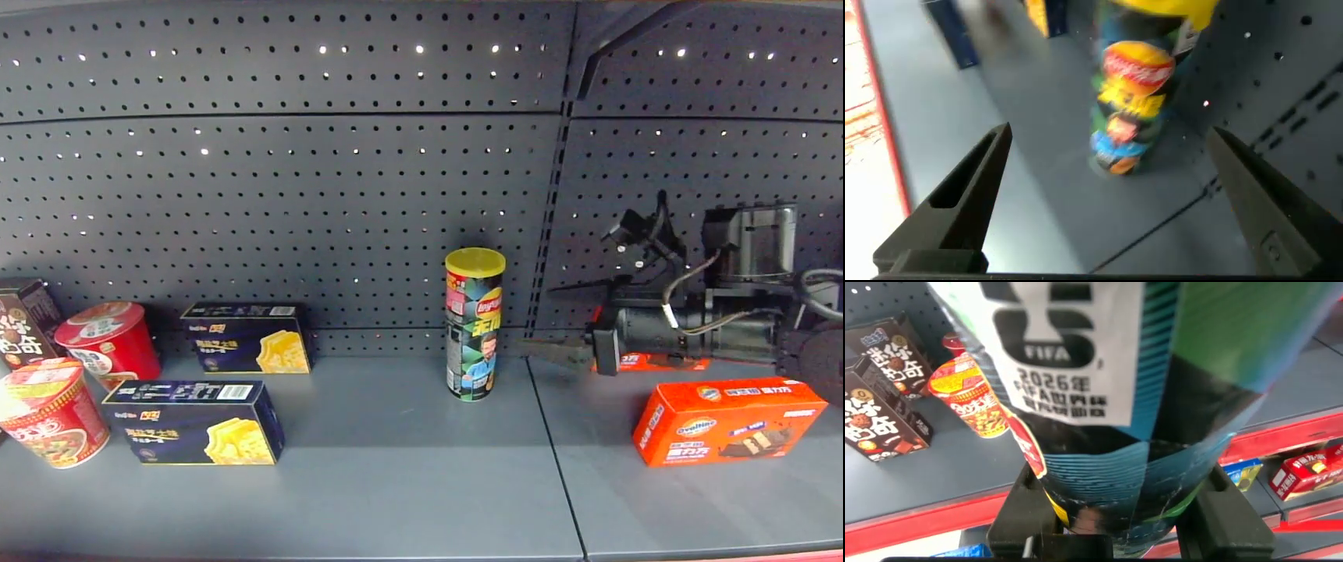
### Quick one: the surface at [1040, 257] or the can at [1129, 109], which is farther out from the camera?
The surface at [1040, 257].

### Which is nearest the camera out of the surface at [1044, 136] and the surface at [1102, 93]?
The surface at [1102, 93].

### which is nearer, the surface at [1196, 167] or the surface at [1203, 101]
The surface at [1203, 101].

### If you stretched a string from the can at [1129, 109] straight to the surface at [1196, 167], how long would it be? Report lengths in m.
About 0.149 m.

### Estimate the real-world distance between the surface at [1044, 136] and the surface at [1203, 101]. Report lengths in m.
About 0.198 m.

